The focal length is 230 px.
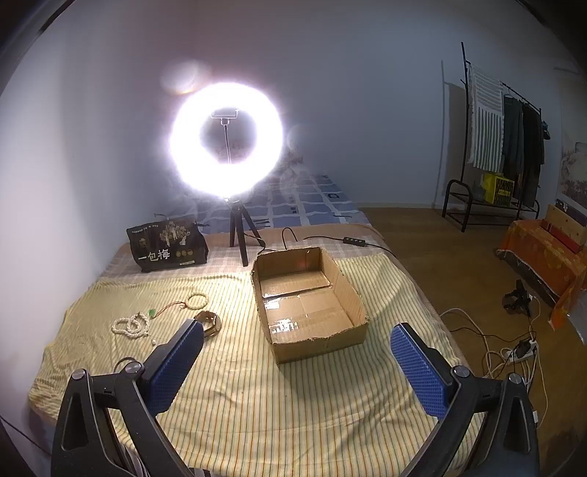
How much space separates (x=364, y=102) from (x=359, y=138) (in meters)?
0.318

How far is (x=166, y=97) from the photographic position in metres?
0.936

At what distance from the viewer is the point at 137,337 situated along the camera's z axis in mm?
376

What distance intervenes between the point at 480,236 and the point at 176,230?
2.088m

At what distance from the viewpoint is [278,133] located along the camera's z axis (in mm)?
493

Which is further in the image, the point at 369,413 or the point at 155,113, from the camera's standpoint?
the point at 155,113

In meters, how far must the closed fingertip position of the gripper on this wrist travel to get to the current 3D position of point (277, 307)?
0.338

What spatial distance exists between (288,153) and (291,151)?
21 millimetres

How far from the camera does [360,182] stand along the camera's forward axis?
1.839 m

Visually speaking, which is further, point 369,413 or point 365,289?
point 365,289

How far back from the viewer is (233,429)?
24.3cm

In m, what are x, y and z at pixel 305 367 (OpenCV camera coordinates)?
(0.016, 0.184, 0.338)

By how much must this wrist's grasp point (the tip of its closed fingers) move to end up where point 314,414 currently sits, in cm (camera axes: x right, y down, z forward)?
(2.6, 19.3, 13.6)

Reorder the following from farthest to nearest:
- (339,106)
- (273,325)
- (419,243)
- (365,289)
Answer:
(339,106) > (419,243) > (365,289) > (273,325)

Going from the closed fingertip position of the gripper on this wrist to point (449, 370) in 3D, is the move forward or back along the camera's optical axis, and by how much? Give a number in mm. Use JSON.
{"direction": "back", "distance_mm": 67}

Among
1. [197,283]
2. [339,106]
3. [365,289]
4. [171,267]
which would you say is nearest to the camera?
[365,289]

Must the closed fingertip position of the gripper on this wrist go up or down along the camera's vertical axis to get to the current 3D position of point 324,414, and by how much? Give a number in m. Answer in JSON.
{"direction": "down", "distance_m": 0.192}

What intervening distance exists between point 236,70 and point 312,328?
1.838 m

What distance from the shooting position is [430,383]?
64mm

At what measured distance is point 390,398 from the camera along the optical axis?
0.272 metres

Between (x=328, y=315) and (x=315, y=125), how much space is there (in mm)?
1608

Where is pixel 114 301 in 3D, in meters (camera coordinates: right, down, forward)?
(-0.494, 0.127, 0.462)

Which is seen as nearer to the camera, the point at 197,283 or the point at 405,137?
the point at 197,283

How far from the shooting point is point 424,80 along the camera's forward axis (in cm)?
130.8

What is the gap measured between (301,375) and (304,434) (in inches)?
4.03

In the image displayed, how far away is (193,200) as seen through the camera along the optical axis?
126.0 centimetres

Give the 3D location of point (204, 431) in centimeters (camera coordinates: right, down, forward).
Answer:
(-13.2, 25.7, 23.4)
